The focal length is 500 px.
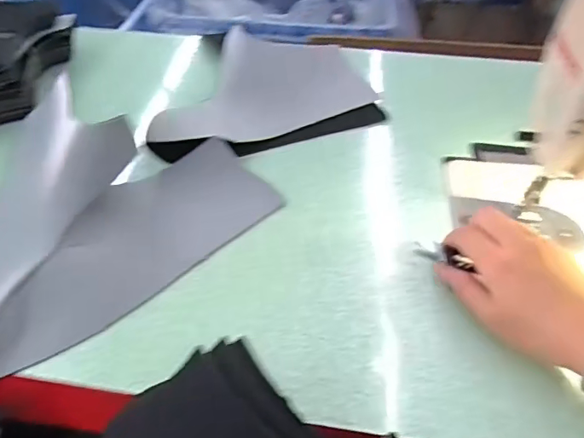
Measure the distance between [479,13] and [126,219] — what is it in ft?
5.296

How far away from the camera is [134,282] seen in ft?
1.327

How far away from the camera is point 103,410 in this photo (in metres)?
0.318

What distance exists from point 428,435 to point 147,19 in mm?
1059

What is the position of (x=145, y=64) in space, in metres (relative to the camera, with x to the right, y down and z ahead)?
(-0.186, -0.197, 0.622)

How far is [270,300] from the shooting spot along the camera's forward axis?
0.382m

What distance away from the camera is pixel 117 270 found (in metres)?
0.406

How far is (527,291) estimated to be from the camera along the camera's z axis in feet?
1.103

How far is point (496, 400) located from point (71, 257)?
1.075 ft

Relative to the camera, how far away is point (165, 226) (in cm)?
44.5

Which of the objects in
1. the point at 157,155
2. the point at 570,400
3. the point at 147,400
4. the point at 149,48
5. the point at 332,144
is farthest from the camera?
the point at 149,48

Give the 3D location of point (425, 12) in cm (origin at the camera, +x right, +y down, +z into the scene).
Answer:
(46.2, -71.8, 176.5)

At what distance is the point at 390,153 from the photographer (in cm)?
53.4

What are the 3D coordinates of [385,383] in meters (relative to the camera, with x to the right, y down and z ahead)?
(0.062, 0.111, 0.341)

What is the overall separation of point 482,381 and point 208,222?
0.837ft

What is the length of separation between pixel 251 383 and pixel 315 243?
17.8 cm

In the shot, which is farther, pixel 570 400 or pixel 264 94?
pixel 264 94

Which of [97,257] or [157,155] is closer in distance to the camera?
[97,257]

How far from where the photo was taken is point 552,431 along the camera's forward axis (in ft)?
1.080

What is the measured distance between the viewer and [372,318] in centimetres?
37.7

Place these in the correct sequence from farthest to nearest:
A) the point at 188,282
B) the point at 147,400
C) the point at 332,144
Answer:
the point at 332,144 → the point at 188,282 → the point at 147,400

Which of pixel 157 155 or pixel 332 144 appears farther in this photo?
pixel 332 144

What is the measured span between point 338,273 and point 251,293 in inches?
2.88
